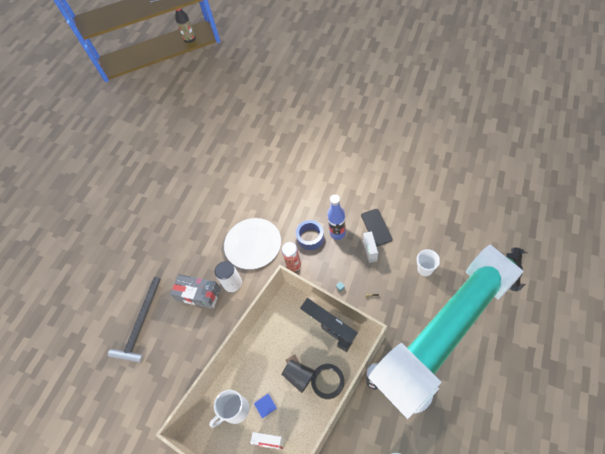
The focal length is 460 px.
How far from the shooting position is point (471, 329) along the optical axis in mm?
1471

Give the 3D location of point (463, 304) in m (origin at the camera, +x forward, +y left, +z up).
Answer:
(0.958, -0.342, -0.164)

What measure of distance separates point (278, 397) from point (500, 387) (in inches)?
26.94

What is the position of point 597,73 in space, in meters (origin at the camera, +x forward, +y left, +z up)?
(1.948, -1.303, 0.681)

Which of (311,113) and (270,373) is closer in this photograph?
(270,373)

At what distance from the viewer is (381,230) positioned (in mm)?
1674

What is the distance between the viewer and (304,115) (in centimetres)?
199.4

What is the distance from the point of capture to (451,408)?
4.480 ft

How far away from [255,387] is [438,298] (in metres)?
0.664

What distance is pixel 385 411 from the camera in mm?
1383

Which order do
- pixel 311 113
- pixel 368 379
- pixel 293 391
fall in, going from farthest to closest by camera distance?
pixel 311 113
pixel 293 391
pixel 368 379

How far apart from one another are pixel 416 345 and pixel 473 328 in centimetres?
69.6

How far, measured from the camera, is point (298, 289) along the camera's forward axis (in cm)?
160.3

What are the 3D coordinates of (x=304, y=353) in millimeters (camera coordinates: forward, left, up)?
(1494, -7, -407)

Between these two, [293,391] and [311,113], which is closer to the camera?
[293,391]

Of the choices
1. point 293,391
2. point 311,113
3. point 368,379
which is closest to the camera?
point 368,379

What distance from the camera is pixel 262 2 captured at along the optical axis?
94.31 inches

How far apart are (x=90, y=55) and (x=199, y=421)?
159.9 centimetres

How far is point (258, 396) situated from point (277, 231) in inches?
22.55

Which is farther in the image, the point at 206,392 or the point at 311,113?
the point at 311,113

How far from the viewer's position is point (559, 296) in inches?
58.71

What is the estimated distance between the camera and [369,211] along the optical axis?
1.718 m

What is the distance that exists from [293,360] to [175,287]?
48.4 centimetres
